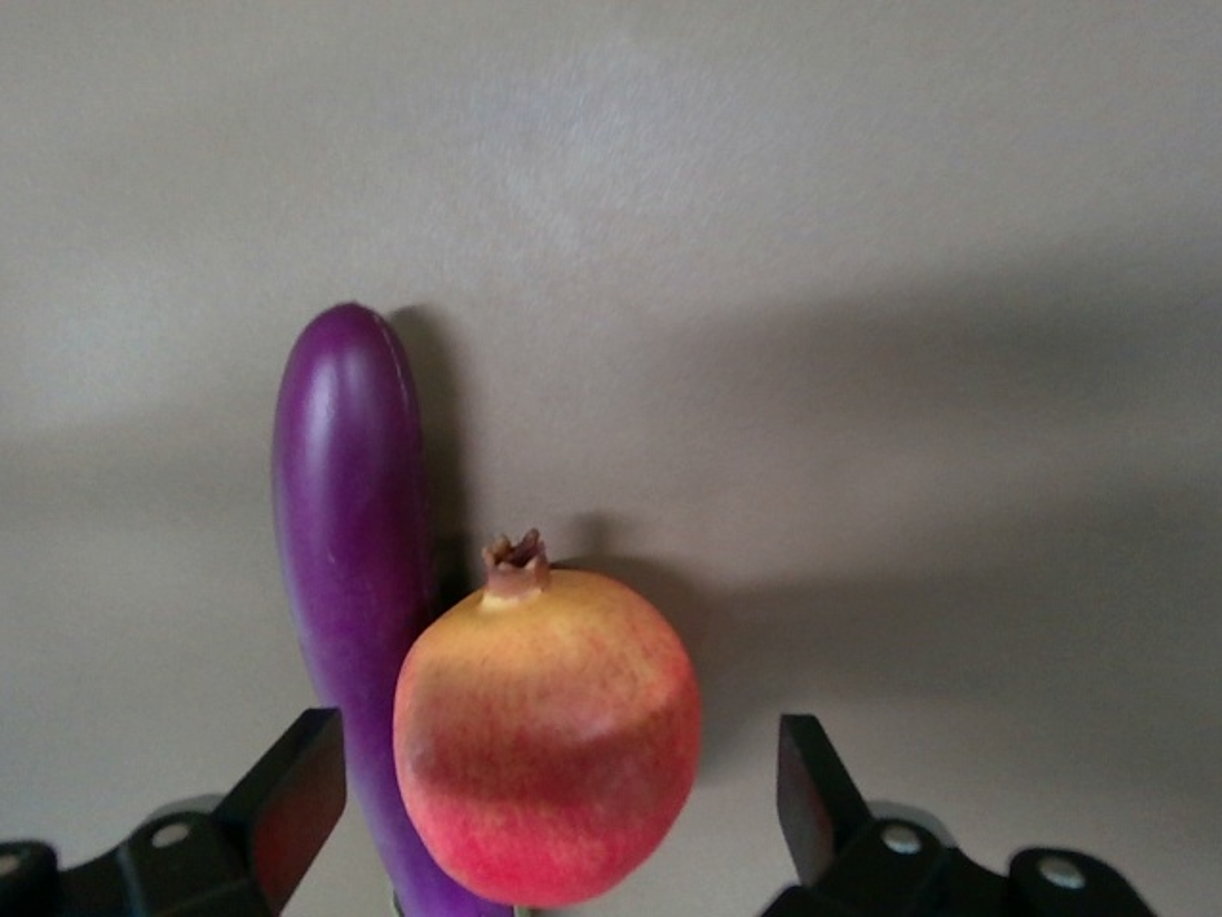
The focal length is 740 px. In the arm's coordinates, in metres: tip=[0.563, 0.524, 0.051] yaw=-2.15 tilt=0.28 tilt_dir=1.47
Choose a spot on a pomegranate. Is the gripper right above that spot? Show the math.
Pomegranate: at (548, 698)
Spot straight below the gripper: (567, 730)
Gap right in the image ≈ -0.002 m
Gap up in the image ≈ 0.012 m
Image right, in the arm's axes = (cos(yaw), sin(yaw)) = (cos(-2.15), sin(-2.15)) = (-0.547, -0.837)
Image up, in the arm's axes = (-sin(yaw), cos(yaw)) = (0.837, -0.547)
Move = gap right × image right + gap up × image up = -0.002 × (-0.547, -0.837) + 0.012 × (0.837, -0.547) = (0.011, -0.005) m
Goal = tip + move = (0.563, 0.524) + (0.011, -0.005) = (0.574, 0.519) m
Distance to move = √(0.011² + (-0.005)²) = 0.012 m
Lined up (within 0.02 m)? 0.012 < 0.02, so yes
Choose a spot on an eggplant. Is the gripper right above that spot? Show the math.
Eggplant: at (354, 543)
Spot straight below the gripper: (567, 730)
Gap right in the image ≈ -0.062 m
Gap up in the image ≈ 0.032 m
Image right, in the arm's axes = (cos(yaw), sin(yaw)) = (cos(-2.15), sin(-2.15)) = (-0.547, -0.837)
Image up, in the arm's axes = (-sin(yaw), cos(yaw)) = (0.837, -0.547)
Move = gap right × image right + gap up × image up = -0.062 × (-0.547, -0.837) + 0.032 × (0.837, -0.547) = (0.061, 0.034) m
Goal = tip + move = (0.563, 0.524) + (0.061, 0.034) = (0.624, 0.558) m
Distance to move = √(0.061² + 0.034²) = 0.070 m
Lined up (within 0.02 m)? 0.070 ≥ 0.02, so no
